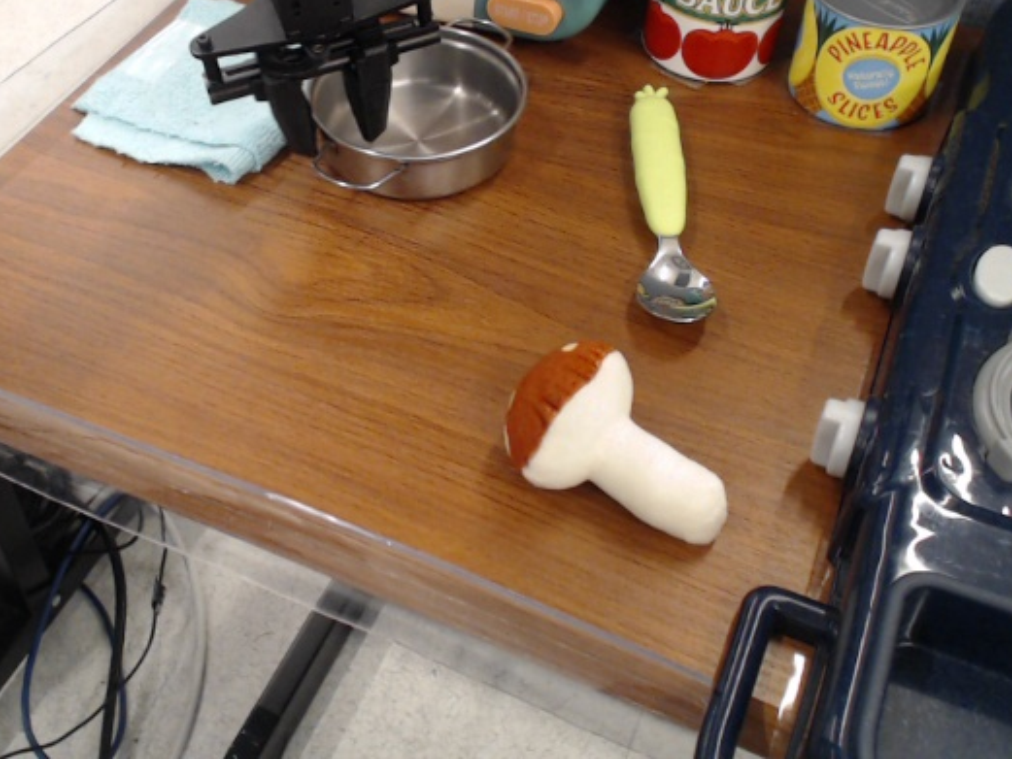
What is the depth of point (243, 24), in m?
0.479
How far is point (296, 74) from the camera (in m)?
0.494
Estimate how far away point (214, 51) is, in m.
0.470
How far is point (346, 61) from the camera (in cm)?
49.8
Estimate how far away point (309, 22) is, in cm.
46.8
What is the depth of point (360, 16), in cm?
47.7
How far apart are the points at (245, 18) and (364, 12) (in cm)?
4.9
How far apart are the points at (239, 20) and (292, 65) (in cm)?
2.7
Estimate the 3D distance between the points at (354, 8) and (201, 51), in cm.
6.4
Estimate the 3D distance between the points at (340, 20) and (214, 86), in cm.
5.9
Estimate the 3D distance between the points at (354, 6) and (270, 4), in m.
0.035
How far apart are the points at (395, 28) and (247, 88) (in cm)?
6.7
